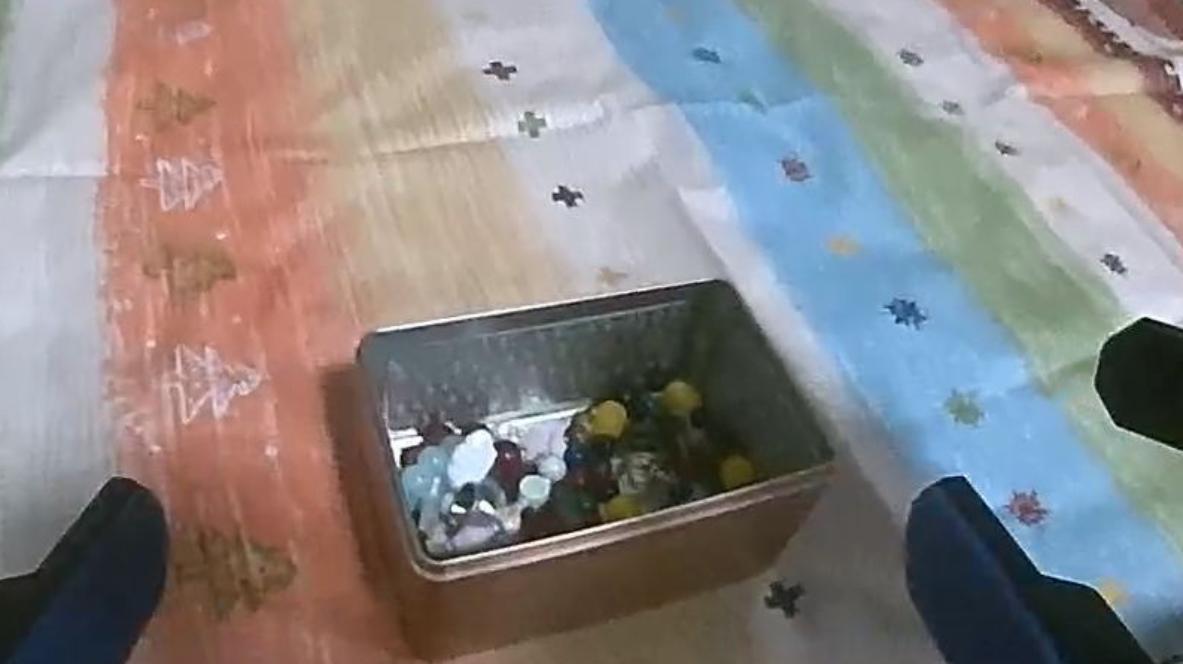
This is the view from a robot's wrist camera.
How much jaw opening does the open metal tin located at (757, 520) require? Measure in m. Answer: Approx. 0.111 metres.
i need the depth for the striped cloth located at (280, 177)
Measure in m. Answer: Approx. 0.440 metres.
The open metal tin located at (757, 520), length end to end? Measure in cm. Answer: Approx. 16.5 centimetres.
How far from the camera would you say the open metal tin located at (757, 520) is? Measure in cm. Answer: Approx. 27.8 centimetres.
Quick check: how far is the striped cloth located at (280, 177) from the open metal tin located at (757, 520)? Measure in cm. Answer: Approx. 28.1 centimetres.
